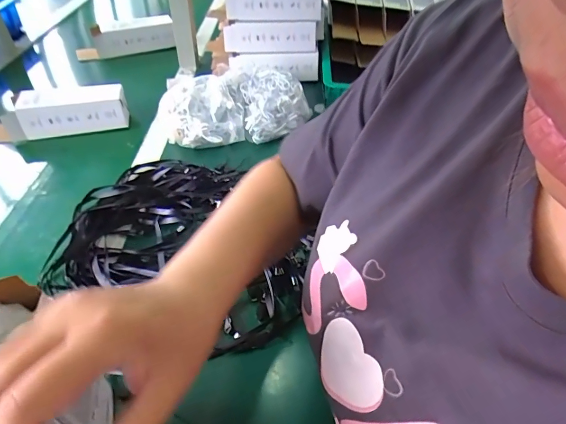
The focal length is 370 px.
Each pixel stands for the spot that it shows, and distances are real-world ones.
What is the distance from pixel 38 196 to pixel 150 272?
26.8 cm

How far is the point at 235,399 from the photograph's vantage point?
38.6cm

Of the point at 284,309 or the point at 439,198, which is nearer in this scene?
the point at 439,198

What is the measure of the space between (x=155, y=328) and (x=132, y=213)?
0.386m

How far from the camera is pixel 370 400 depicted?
8.34 inches

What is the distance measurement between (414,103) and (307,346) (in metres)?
0.300

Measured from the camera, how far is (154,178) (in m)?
0.573

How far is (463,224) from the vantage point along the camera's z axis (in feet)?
0.660

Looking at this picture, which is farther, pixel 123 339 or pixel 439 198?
pixel 439 198

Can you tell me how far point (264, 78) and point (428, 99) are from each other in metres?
0.520

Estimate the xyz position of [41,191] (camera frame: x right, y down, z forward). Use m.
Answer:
(-0.378, -0.031, 0.578)

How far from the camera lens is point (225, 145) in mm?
662

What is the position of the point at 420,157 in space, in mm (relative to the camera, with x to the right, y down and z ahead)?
(86, -34, 231)

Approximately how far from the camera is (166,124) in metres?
0.658

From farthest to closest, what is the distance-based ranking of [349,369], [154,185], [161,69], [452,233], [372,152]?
[161,69], [154,185], [372,152], [349,369], [452,233]

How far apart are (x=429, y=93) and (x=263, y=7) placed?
0.615 metres

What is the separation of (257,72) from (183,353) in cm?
61.8

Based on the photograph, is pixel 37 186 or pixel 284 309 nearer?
pixel 284 309

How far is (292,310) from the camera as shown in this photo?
43.7 centimetres

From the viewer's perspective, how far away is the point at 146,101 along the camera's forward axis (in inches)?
43.56

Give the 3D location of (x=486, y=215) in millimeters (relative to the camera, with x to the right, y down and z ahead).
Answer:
(107, 2, 195)

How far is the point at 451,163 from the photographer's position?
8.29 inches

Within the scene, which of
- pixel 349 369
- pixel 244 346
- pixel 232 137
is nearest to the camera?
pixel 349 369
